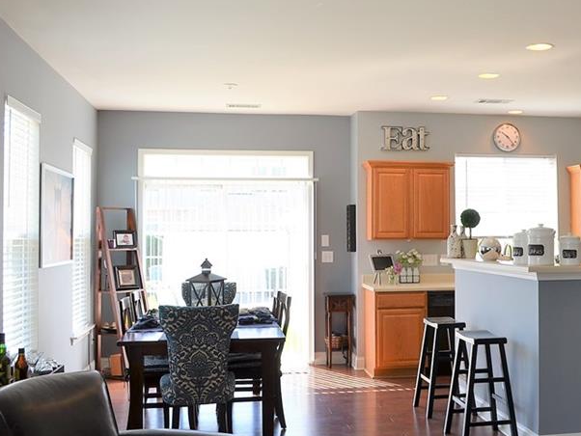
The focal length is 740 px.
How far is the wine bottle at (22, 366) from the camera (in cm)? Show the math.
Edge pixels: (21, 347), (20, 380)
Physical size ≈ 13.4 cm
Apparent size = √((21 − 20)² + (380 − 347)²) = 33 px
Depth = focal length × physical size ÷ apparent size = 740 × 13.4 ÷ 33 = 300.5 cm
